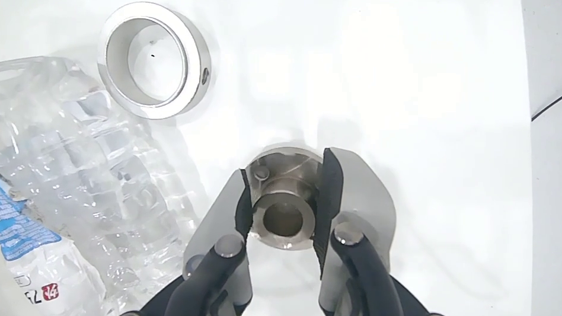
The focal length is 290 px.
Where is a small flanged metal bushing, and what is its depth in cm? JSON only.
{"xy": [284, 217], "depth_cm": 12.4}
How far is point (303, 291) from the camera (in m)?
0.176
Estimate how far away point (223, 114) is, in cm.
14.4
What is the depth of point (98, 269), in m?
0.133
